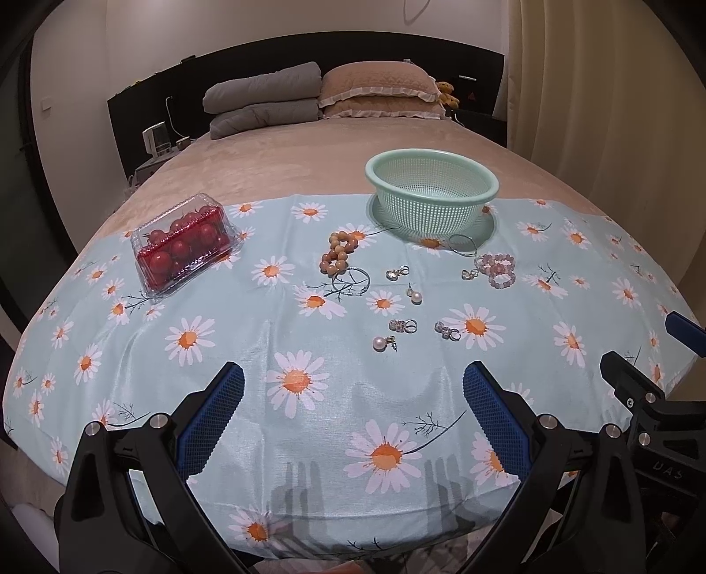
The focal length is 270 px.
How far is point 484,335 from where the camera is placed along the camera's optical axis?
0.25 meters

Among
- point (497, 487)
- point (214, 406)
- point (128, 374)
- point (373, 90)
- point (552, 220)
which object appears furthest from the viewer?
point (373, 90)

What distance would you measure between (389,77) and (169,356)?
1.54 m

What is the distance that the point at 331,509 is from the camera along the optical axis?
0.519 ft

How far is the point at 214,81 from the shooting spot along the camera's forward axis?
4.055 feet

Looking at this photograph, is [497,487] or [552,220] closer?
[497,487]

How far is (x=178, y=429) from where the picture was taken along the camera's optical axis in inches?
2.47

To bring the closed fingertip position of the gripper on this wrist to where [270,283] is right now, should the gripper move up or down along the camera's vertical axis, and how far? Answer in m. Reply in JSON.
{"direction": "up", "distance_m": 0.039}

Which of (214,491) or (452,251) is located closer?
(214,491)

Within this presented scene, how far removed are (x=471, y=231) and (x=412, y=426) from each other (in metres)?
0.30

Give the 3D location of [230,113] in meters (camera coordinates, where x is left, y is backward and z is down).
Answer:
(0.640, -1.116, -0.919)

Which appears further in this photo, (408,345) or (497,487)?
(408,345)

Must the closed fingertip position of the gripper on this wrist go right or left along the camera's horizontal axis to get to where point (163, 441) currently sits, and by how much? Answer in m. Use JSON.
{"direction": "left", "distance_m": 0.054}

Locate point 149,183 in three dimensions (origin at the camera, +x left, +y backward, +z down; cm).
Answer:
(72.4, -72.1, -37.1)

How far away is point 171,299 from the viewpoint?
30.3 cm

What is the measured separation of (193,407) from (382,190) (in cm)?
33.5

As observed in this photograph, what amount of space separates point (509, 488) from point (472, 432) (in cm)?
6.7

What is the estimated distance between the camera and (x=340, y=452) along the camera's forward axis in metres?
0.18

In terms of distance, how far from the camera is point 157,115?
1.27 metres

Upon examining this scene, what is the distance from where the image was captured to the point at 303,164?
24.31 inches

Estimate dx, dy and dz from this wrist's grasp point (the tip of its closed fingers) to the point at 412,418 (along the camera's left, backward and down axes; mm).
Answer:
(-50, -72, 73)

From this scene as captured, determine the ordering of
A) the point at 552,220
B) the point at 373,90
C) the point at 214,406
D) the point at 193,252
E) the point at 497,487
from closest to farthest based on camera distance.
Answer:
the point at 214,406 < the point at 497,487 < the point at 193,252 < the point at 552,220 < the point at 373,90

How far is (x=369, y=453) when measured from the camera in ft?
0.60

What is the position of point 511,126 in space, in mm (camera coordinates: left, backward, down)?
(-1034, -1317, -1043)

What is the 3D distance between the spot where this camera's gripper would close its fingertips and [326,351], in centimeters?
12.1

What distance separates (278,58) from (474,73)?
1.36 meters

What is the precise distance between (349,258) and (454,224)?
0.16m
